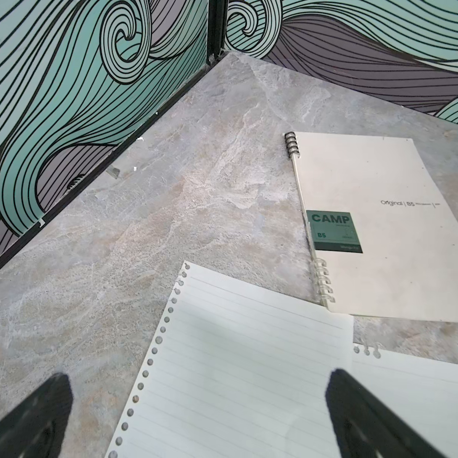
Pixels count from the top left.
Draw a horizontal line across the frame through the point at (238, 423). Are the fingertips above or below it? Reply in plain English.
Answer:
In the frame, the fingertips are above the point at (238, 423).
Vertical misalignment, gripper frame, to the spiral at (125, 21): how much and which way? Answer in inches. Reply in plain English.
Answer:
Go 6.9 inches up.
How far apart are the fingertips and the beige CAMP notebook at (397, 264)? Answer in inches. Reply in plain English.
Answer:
The fingertips are 11.5 inches from the beige CAMP notebook at (397, 264).
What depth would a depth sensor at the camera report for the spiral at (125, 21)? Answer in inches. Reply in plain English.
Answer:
Looks like 14.1 inches.
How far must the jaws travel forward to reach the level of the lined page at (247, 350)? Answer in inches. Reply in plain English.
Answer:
4.1 inches along the approach axis.
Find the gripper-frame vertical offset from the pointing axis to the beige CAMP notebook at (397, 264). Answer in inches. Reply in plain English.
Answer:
For the arm to point straight at the beige CAMP notebook at (397, 264), its up/down shift in the end effector's frame is 2.7 inches down.
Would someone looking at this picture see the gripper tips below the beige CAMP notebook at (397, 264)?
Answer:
Yes.
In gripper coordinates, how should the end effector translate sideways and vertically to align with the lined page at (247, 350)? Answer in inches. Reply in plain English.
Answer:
The sideways and vertical offset from the gripper's axis to the lined page at (247, 350) is 1.8 inches right and 4.4 inches down.
